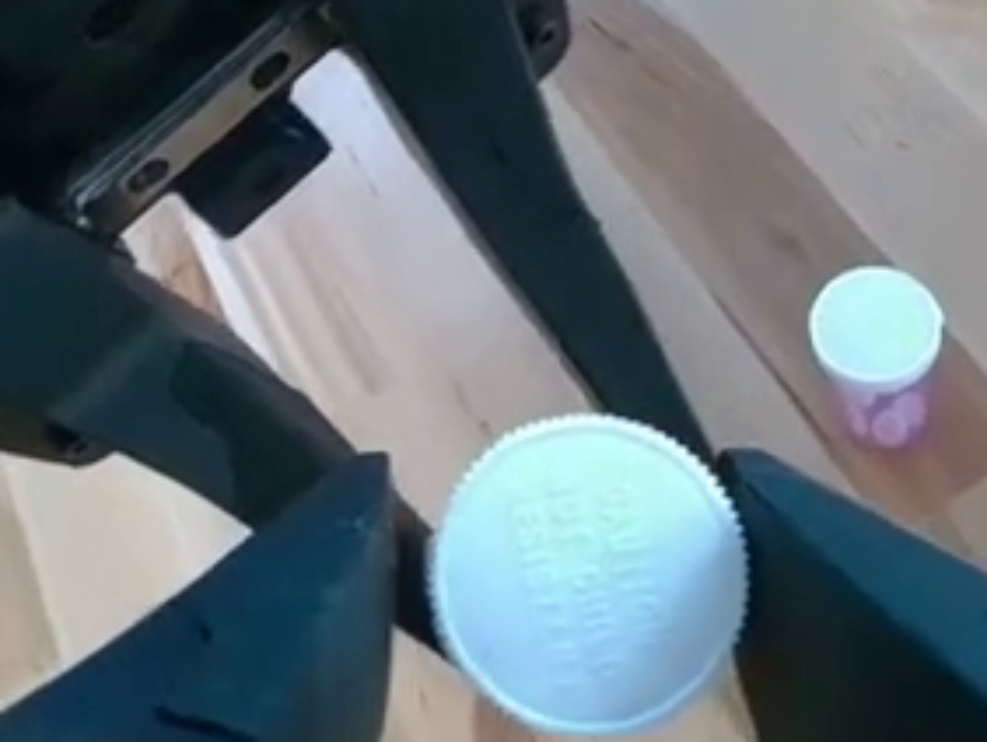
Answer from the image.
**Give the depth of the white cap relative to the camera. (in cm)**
9.6

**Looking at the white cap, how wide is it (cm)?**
2.7

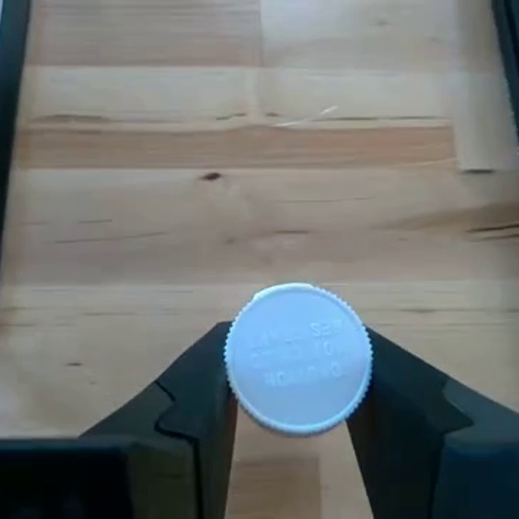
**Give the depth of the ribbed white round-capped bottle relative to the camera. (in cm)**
8.0

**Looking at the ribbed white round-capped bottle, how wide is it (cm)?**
2.6

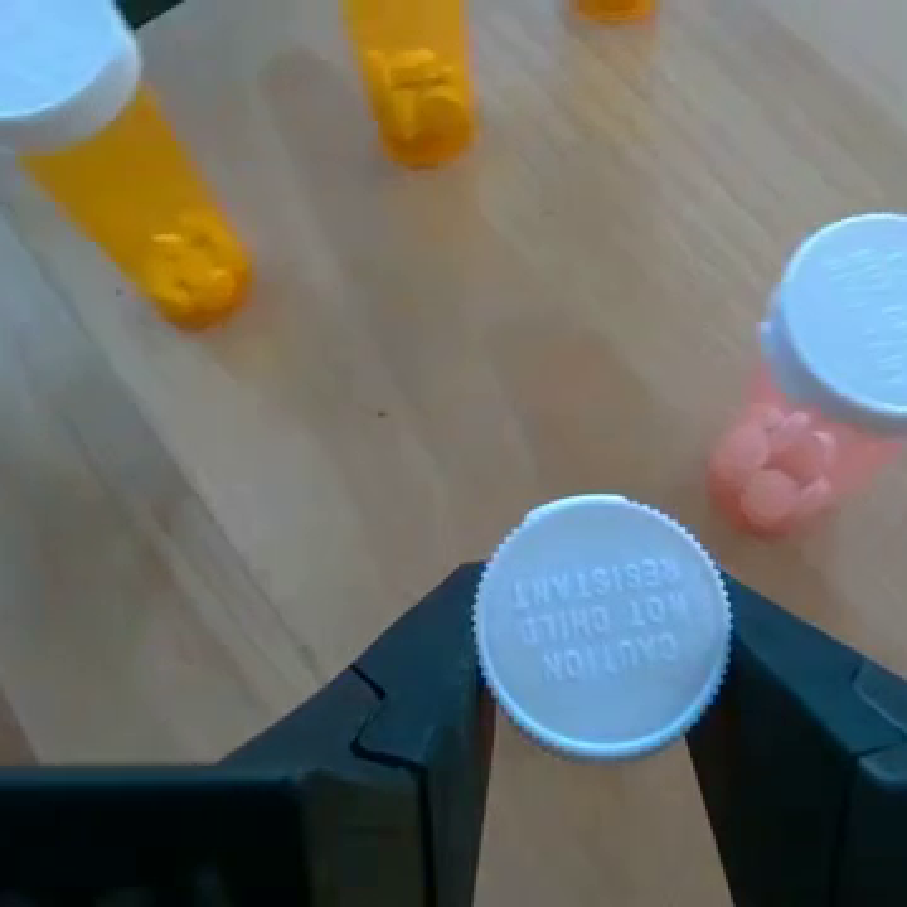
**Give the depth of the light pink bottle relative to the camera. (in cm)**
8.1

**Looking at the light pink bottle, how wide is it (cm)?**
2.6

